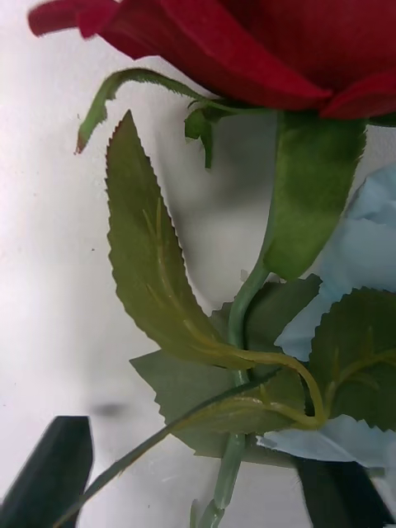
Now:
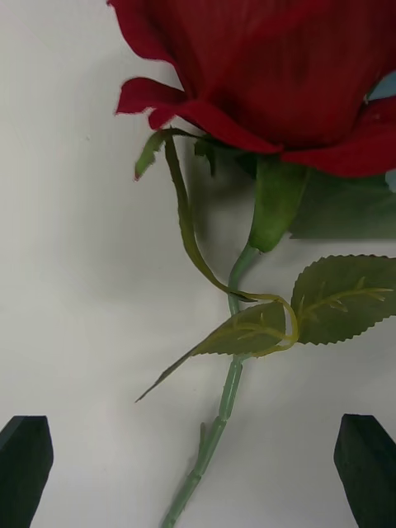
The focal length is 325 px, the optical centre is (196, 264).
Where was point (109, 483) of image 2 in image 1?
out of view
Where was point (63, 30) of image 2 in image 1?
out of view
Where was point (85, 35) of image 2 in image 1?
out of view
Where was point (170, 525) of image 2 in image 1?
out of view
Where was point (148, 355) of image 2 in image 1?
out of view
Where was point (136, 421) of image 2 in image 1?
out of view
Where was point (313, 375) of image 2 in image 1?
out of view
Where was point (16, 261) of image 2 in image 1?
out of view
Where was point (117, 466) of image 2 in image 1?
out of view
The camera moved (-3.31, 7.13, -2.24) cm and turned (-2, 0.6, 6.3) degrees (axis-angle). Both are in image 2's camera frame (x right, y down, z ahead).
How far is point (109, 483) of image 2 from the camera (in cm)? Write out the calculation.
Same point in image 1: out of view, so can't triangulate
Estimated depth ~ 16.4 cm
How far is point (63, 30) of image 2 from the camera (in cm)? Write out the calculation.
Same point in image 1: out of view, so can't triangulate
Estimated depth ~ 12.5 cm
